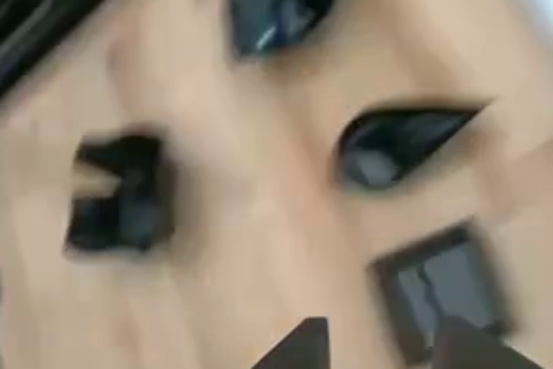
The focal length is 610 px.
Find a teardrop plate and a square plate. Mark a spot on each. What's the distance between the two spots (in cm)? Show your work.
Teardrop plate: pixel (401, 140), depth ≈ 34.0 cm
Square plate: pixel (444, 287), depth ≈ 32.0 cm
Offset in the image plane ≈ 8.2 cm
Depth offset = 34.0 - 32.0 = 2.0 cm
Straight-line distance = sqrt(offset in the image plane^2 + depth offset^2) = sqrt(8.2^2 + 2.0^2) = 8.4 cm
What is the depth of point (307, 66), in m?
0.397
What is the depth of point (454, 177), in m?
0.337
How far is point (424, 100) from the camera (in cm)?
35.2
